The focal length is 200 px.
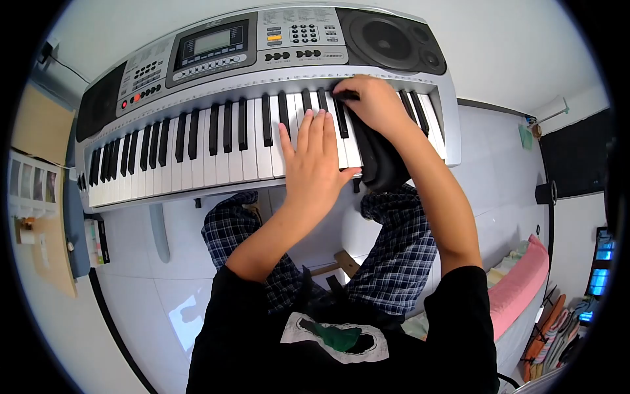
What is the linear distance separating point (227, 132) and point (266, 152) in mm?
76

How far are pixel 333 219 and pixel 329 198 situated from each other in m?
0.683

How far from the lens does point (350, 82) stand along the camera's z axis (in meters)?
0.262

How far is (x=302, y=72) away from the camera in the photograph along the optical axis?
0.920ft

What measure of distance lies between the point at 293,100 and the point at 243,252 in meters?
0.267

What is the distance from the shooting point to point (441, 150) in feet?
1.082

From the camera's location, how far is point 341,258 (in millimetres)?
840

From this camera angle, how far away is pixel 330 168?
0.843 feet

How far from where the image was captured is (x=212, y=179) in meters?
0.289

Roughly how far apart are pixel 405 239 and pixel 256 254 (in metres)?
0.362

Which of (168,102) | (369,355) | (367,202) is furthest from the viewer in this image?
(367,202)

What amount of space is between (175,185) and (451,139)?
522mm

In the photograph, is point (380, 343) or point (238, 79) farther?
point (238, 79)

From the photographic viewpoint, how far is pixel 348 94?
0.276 metres

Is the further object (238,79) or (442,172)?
(238,79)

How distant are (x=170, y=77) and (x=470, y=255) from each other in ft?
1.900

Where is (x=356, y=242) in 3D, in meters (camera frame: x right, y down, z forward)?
(0.198, 0.246, 0.902)

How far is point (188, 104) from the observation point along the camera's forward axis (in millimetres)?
290

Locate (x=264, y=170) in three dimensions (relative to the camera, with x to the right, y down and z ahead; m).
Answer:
(-0.076, -0.030, 0.297)

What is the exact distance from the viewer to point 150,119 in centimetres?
28.3

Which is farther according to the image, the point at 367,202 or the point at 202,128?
the point at 367,202

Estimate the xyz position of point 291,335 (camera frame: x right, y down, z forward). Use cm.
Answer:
(-3.3, 20.5, 22.9)

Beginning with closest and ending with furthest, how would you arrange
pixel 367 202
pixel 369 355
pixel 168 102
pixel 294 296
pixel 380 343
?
pixel 369 355 → pixel 380 343 → pixel 168 102 → pixel 294 296 → pixel 367 202
